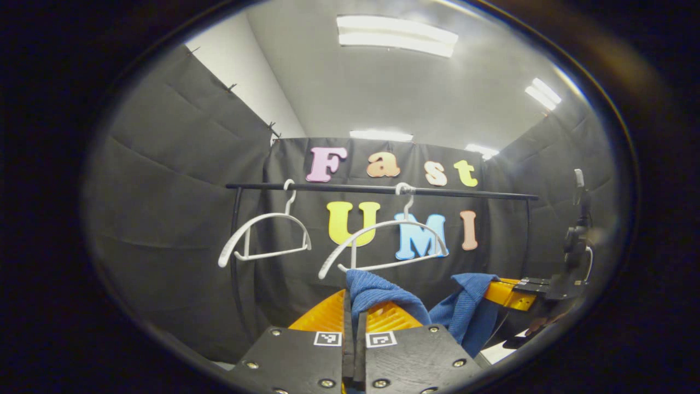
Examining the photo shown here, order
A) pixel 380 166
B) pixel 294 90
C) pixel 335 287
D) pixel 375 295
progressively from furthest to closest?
pixel 294 90 > pixel 380 166 > pixel 335 287 > pixel 375 295

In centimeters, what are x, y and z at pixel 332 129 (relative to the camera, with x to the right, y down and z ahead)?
(-32.5, -145.0, 297.6)

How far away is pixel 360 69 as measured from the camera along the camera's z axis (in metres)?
1.690

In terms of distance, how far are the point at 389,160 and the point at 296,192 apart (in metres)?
0.722

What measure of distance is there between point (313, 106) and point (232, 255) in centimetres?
273.2

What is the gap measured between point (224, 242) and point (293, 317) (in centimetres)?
65.1

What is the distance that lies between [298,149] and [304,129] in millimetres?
1966

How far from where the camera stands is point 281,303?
815 mm

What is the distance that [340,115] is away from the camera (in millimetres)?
2606

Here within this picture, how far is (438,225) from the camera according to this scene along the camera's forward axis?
95.3cm

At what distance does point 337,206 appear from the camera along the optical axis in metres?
1.106

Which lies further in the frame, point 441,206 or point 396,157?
point 396,157

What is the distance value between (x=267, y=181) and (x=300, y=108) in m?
1.996

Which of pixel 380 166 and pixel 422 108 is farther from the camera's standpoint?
pixel 422 108

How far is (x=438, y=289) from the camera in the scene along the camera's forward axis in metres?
0.812

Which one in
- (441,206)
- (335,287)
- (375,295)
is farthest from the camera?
(441,206)

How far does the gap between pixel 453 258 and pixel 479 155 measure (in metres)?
0.921

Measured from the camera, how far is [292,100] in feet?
7.340

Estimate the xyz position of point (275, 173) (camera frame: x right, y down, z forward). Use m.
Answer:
(-0.553, -0.214, 1.215)

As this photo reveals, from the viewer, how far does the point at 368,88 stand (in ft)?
6.609

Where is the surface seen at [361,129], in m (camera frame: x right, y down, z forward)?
(0.204, -1.421, 2.925)

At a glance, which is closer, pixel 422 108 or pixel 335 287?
pixel 335 287

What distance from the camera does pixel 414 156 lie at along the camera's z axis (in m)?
1.198
